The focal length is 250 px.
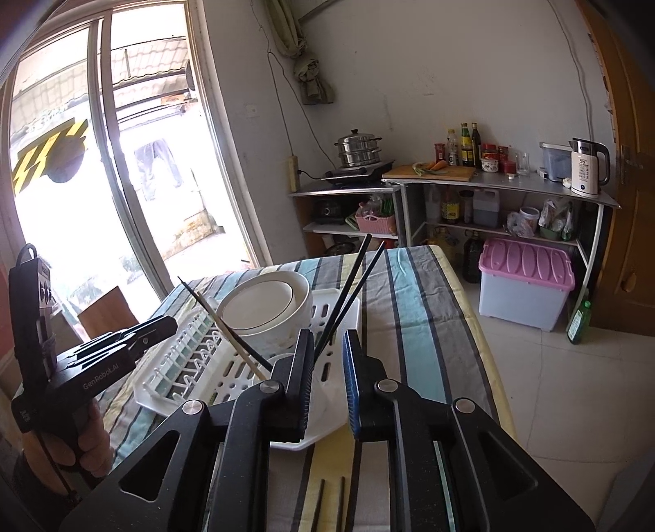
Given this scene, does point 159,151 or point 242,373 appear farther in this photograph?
point 159,151

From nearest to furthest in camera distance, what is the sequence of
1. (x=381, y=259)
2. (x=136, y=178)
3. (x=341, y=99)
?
(x=381, y=259)
(x=341, y=99)
(x=136, y=178)

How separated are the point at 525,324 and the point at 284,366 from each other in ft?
4.622

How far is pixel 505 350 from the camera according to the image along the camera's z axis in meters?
0.949

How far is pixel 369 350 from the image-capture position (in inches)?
13.38

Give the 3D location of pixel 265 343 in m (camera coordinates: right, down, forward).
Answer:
(-0.079, 0.090, 0.316)

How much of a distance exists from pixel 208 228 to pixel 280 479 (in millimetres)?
3596

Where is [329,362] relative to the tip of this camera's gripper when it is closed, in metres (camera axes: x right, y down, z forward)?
(0.005, 0.082, 0.198)

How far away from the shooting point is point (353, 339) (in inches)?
4.35

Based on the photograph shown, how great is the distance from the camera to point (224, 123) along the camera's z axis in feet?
3.804

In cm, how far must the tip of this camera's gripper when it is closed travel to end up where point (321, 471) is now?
18.4

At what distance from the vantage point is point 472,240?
1332 millimetres

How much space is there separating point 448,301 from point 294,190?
1.359 meters

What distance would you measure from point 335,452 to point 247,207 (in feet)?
4.731

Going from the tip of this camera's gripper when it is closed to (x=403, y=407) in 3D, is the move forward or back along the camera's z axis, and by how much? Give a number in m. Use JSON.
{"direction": "back", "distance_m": 0.062}

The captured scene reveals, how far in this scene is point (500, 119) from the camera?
0.934m

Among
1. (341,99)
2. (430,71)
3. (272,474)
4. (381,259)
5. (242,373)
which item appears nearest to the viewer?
(272,474)

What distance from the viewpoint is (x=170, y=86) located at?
6.450ft

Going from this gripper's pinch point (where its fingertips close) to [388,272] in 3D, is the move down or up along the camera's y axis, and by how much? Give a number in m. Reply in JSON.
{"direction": "up", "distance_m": 0.042}

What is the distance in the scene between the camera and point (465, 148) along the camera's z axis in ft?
3.686

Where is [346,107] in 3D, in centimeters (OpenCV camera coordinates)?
(14.3, -116.4, 147.0)

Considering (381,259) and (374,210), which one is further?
(374,210)

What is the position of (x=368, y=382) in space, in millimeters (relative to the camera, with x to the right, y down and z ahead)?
(15, 38, 82)

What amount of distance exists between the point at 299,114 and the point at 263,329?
5.288 feet

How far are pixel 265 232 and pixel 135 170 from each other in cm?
204.5

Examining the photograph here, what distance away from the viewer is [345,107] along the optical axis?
147.3cm

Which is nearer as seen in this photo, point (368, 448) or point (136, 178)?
point (368, 448)
